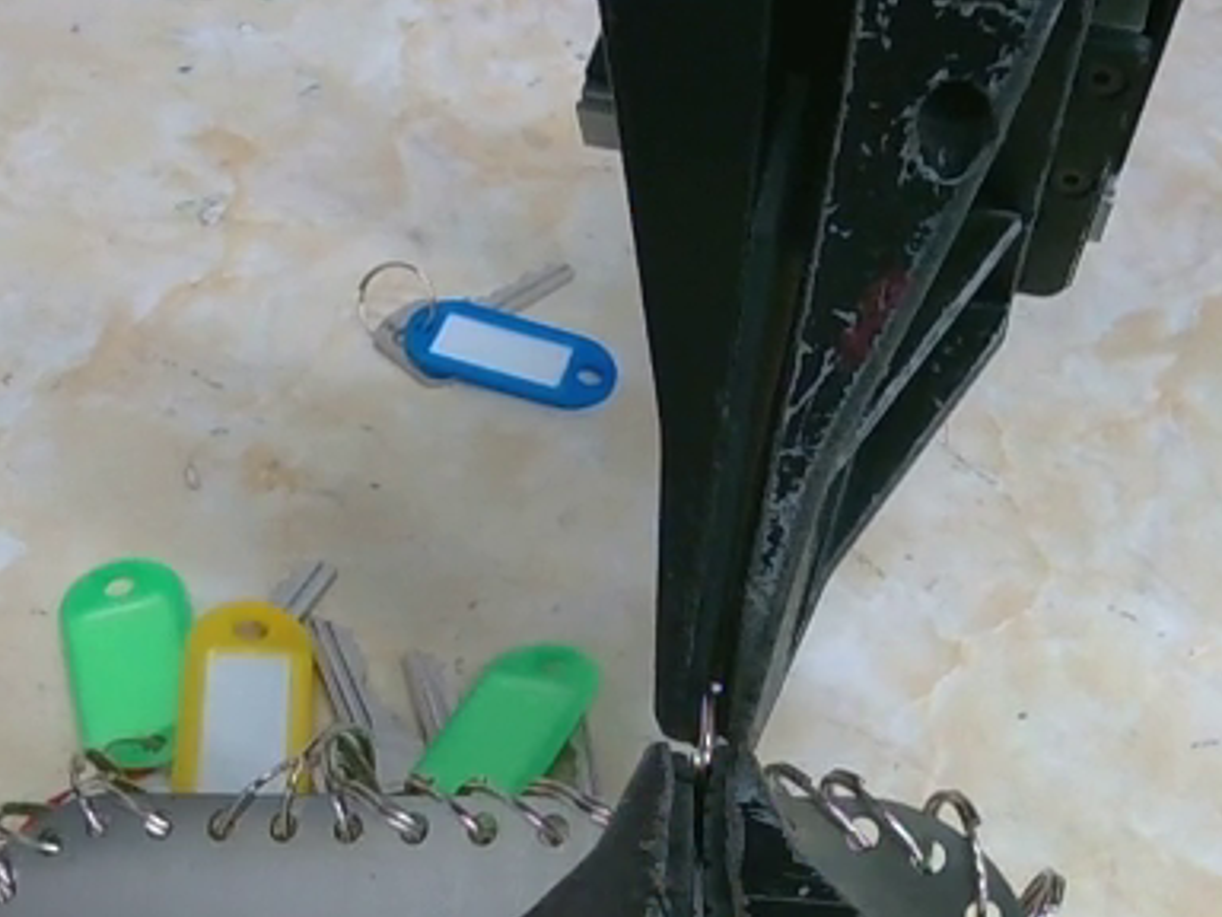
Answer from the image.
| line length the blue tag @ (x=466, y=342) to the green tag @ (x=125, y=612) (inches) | 3.8 |
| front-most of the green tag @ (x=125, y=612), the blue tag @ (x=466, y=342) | green tag |
